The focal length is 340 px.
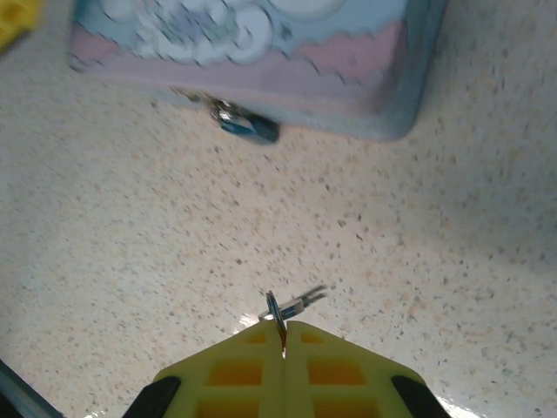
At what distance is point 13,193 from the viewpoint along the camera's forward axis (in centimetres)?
35.0

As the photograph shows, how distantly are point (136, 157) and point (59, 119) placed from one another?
11.6 cm

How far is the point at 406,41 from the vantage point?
10.4 centimetres

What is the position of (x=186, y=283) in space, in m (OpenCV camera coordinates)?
(-0.064, 0.049, 0.234)

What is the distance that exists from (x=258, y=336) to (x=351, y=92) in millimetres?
77

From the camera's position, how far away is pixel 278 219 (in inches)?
7.95

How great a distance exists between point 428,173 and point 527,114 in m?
0.046

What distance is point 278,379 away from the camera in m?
0.062

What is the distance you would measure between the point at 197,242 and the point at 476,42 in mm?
192

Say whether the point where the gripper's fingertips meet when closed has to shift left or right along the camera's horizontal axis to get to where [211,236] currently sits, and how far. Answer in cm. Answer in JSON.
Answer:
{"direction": "left", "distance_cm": 4.7}

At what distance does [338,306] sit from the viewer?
7.21 inches

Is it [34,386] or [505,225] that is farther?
[34,386]

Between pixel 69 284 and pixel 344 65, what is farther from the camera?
pixel 69 284

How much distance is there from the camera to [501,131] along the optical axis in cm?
15.0

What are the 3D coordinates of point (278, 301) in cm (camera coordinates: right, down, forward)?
(-0.1, 5.2, 20.1)

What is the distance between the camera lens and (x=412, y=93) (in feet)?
0.465

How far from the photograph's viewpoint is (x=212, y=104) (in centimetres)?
16.5

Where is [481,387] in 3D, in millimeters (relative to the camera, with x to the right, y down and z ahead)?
(90, 79, 151)

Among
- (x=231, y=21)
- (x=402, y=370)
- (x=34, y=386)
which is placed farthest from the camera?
(x=34, y=386)

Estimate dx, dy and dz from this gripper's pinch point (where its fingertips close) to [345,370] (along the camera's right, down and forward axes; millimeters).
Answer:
(13, -1, -22)

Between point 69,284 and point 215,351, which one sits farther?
point 69,284

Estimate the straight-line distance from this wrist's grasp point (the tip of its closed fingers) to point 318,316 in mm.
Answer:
100

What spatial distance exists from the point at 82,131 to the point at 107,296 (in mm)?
144

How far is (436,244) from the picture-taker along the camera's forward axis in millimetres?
161

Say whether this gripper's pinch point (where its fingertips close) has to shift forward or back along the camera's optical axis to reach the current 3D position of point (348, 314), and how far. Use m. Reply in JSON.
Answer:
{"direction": "forward", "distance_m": 0.087}

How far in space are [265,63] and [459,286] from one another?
129mm

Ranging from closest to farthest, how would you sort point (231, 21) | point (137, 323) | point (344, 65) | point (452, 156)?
point (344, 65) < point (231, 21) < point (452, 156) < point (137, 323)
